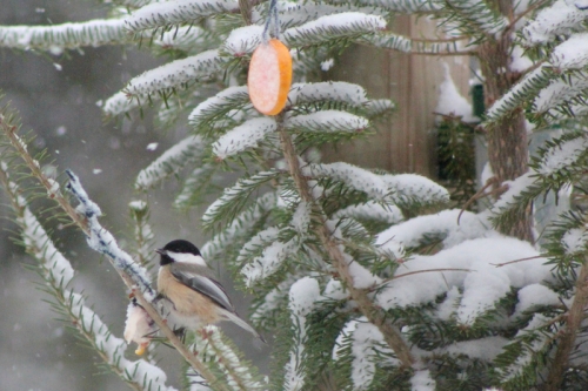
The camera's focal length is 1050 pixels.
Length of the chickadee (longest side)?
14.0 centimetres.
In the real world, how wide is the chickadee?
5.6 centimetres.
Report the depth value at the orange slice.
85.1 centimetres.
I want to know how far the chickadee is from the camera.
105.0 centimetres.
